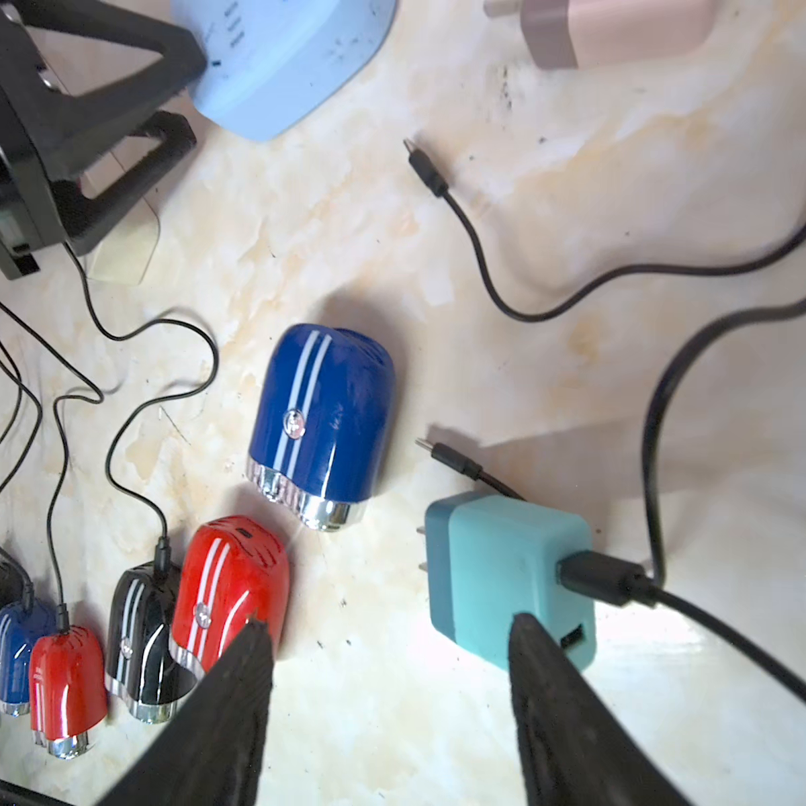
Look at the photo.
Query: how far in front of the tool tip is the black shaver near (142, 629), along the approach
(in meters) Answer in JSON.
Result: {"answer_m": 0.095}
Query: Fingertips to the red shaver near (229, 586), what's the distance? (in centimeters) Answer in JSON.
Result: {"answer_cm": 12.8}
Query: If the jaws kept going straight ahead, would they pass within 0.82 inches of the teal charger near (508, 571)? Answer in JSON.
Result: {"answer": false}
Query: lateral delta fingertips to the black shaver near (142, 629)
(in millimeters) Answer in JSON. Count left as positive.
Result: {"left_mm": 130}
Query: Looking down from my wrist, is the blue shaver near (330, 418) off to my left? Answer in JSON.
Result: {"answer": true}
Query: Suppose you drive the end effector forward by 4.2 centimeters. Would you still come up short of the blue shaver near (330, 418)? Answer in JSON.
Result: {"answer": true}
